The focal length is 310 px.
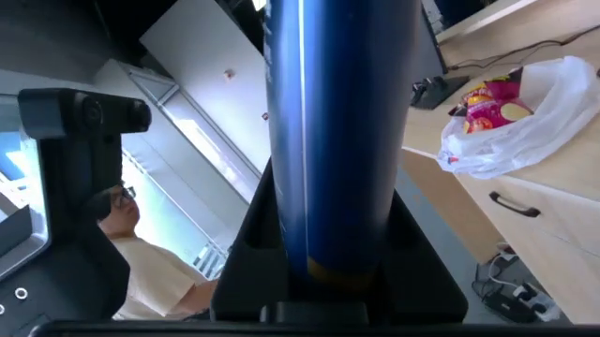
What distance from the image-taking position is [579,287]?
0.662 metres

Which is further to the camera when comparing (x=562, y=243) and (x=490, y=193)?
(x=490, y=193)

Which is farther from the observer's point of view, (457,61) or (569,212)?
(457,61)

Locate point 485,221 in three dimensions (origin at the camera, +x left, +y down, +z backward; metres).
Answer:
(-0.982, 0.277, -1.607)

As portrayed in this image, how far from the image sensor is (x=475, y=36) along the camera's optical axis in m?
1.152

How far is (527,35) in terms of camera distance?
0.951 meters

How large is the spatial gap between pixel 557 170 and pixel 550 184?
0.032 m

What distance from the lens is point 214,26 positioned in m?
3.918

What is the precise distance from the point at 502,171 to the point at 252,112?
3.814m

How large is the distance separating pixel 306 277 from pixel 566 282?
92.6cm

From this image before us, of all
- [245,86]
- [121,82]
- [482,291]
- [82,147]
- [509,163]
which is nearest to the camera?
[82,147]

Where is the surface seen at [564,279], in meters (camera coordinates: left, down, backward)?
(-0.617, 0.256, -0.708)

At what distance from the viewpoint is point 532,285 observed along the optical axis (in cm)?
133.9

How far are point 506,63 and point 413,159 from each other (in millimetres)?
605

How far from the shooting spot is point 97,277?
0.822 feet

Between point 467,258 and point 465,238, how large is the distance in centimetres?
22.6

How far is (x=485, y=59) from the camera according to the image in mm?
1195

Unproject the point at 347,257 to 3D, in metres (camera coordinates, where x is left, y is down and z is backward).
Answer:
(-0.011, 0.019, -0.066)

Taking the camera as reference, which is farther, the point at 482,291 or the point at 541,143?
the point at 482,291

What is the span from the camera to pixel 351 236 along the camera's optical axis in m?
0.064

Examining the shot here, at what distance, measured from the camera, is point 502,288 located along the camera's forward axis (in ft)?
4.738

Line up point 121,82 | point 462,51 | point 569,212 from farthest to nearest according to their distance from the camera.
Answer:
point 121,82
point 462,51
point 569,212

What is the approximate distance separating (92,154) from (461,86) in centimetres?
125.9
